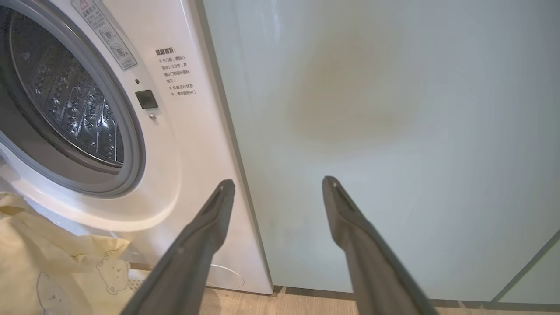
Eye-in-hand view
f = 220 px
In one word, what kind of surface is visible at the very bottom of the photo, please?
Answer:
Floor
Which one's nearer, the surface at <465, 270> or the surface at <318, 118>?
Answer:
surface at <318, 118>
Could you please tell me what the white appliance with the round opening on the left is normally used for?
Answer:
It is normally used for washing clothes.
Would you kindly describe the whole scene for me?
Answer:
A white front-loading washing machine with its round drum opening in view stands on the left, next to a large, smooth, pale green panel. Light yellow fabric with a printed pattern is at the lower left, and two dark gripper fingers reach in from the bottom. A strip of light brown floor shows along the lower edge.
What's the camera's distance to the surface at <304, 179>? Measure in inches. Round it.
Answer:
11
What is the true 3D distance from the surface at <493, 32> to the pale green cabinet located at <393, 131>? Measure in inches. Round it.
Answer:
4
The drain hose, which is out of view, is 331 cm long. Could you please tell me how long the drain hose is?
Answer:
331 cm
